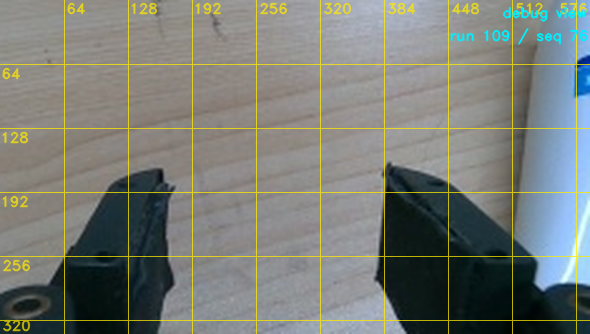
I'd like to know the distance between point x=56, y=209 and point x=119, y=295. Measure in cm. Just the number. 10.1
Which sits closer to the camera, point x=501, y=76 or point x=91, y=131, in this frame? point x=91, y=131
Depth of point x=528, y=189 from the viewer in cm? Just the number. 16.5
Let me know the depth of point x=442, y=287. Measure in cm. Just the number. 8.3
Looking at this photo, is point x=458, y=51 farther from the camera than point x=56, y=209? yes
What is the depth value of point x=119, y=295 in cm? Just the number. 6.9
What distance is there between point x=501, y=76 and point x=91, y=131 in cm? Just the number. 14.8
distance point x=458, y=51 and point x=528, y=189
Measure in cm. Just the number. 7.2
